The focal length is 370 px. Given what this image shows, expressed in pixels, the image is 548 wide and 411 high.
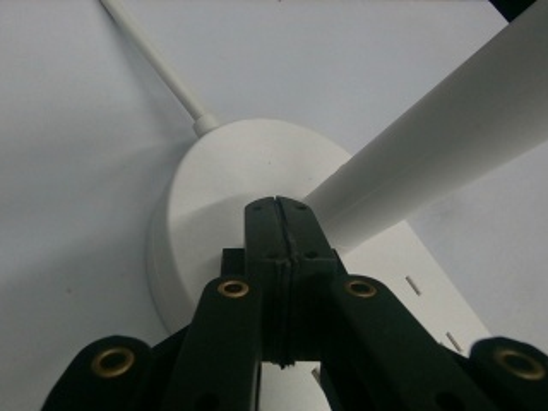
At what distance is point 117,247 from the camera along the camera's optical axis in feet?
0.404

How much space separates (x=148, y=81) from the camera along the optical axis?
16.3 centimetres

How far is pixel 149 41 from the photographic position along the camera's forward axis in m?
0.164

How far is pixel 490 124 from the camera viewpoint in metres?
0.073

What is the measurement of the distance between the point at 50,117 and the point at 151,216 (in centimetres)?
5.3

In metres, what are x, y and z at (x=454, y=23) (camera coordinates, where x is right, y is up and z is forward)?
(0.186, 0.189, 0.402)

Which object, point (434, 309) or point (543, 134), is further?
point (434, 309)

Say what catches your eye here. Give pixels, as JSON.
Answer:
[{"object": "thin white cord", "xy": [151, 59]}]

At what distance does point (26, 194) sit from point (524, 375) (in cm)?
13.5

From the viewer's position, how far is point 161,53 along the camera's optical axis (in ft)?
0.532

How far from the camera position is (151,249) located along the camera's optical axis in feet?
0.377

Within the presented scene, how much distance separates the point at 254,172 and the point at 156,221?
37 mm

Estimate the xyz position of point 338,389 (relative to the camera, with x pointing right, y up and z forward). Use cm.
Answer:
(1.2, -3.4, 6.9)

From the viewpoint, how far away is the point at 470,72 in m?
0.073

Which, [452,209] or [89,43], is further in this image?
[452,209]

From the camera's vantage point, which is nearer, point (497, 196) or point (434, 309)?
point (434, 309)

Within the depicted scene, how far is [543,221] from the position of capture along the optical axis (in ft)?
0.956

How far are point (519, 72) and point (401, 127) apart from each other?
0.94 inches
